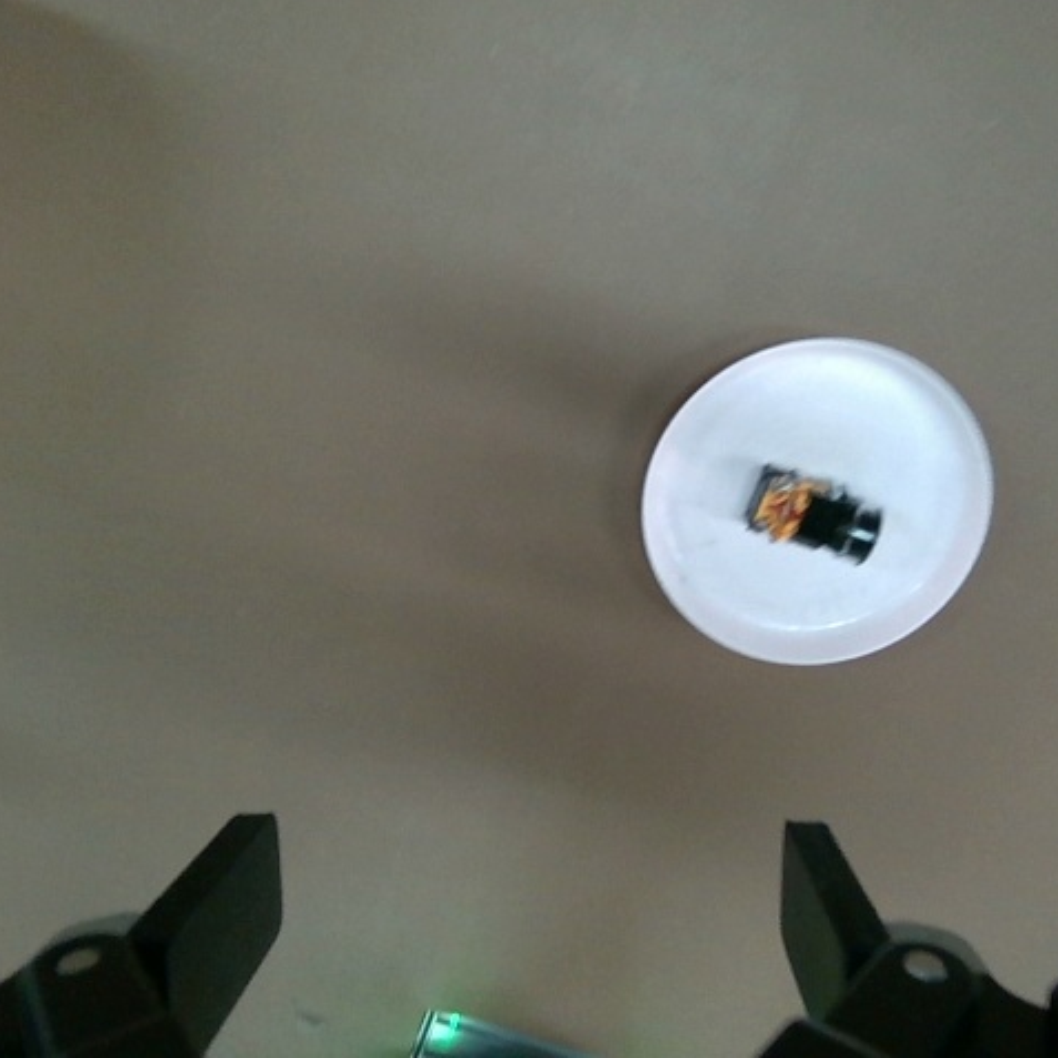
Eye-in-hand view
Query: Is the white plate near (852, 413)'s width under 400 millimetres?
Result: Yep.
